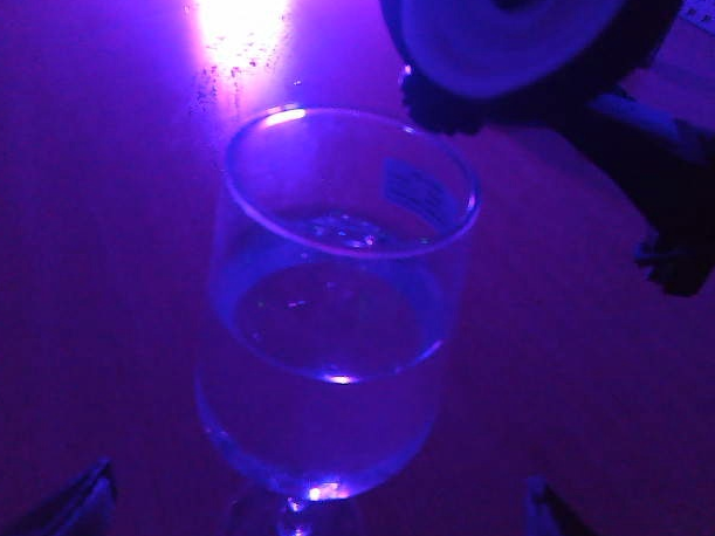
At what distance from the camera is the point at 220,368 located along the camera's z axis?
0.142 m

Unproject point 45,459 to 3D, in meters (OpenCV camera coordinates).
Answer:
(-0.161, 0.099, 0.278)

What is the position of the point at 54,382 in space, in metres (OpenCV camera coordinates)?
(-0.174, 0.066, 0.310)

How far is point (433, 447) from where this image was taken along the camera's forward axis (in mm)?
316

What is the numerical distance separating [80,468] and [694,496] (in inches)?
13.88

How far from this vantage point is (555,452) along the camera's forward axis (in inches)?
12.84

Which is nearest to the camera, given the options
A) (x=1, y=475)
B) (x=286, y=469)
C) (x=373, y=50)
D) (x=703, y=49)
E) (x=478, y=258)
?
(x=286, y=469)

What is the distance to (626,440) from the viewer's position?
34.0 centimetres

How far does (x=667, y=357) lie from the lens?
0.399m

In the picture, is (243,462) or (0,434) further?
(0,434)

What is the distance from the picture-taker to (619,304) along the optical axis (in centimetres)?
43.3

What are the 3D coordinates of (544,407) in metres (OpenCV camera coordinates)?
(0.124, 0.092, 0.349)

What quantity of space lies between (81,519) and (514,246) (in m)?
0.428

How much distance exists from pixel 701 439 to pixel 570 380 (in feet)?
0.296

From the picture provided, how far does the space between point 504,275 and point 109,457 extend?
0.310m

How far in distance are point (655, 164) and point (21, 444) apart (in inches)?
12.52

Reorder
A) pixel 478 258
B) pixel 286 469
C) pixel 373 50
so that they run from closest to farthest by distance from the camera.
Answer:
1. pixel 286 469
2. pixel 478 258
3. pixel 373 50

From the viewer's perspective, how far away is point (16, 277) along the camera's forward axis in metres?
0.359

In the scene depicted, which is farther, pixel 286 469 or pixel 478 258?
pixel 478 258

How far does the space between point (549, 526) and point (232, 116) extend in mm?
528

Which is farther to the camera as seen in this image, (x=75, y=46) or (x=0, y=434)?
(x=75, y=46)

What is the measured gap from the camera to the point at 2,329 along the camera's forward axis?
329 millimetres

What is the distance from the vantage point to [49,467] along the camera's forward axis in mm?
276
